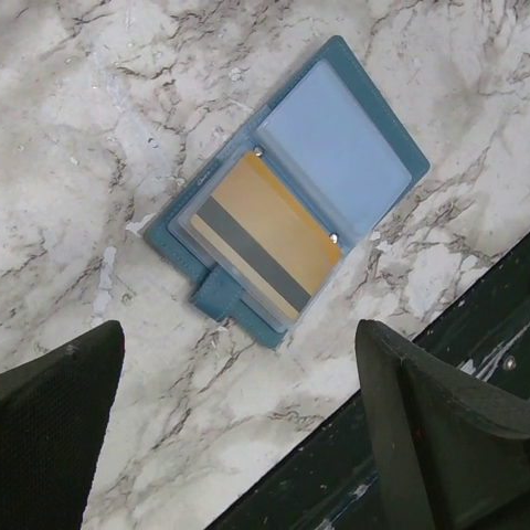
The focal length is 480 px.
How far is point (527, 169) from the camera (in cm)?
37.0
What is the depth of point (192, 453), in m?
0.282
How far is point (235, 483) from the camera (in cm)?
29.7
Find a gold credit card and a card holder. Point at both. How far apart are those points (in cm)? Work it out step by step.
Gold credit card: at (253, 221), depth ≈ 26.1 cm
Card holder: at (321, 162), depth ≈ 27.8 cm
Difference across the image ≈ 5.3 cm
Depth difference = 27.8 - 26.1 = 1.7 cm
Distance = √(difference across the image² + depth difference²) = √(5.3² + 1.7²) = 5.6 cm
